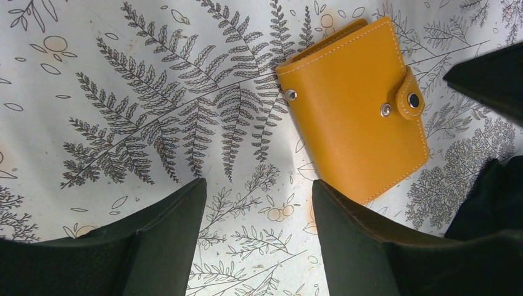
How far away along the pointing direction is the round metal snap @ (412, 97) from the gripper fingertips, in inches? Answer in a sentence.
Along where the gripper points, the separation between its tips and the round metal snap @ (412, 97) is 1.9 inches.
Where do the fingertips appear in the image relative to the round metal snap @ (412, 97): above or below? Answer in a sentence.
In the image, the fingertips are below the round metal snap @ (412, 97).
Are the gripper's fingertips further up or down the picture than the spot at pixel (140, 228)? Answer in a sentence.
In the picture, the gripper's fingertips appear further up.
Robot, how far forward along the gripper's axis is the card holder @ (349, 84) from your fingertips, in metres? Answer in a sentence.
Depth-wise, along the approach, the card holder @ (349, 84) lies in front of the fingers by 0.047 metres.
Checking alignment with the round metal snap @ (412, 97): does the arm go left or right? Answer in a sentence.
The side of the gripper that the round metal snap @ (412, 97) is on is the right.
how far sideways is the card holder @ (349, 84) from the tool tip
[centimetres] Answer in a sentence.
Centering the tool tip on the card holder @ (349, 84) calls for a sideways translation of 5.3 centimetres right.
